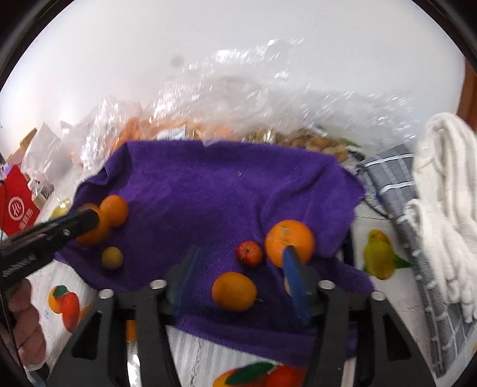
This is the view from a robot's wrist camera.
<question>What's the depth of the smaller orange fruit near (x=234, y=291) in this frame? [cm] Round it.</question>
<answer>12 centimeters</answer>
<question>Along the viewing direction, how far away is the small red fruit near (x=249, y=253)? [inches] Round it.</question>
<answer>6 inches</answer>
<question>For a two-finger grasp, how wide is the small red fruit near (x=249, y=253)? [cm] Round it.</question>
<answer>2 centimeters</answer>
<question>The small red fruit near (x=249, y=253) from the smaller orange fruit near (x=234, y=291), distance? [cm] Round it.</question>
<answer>4 centimeters</answer>
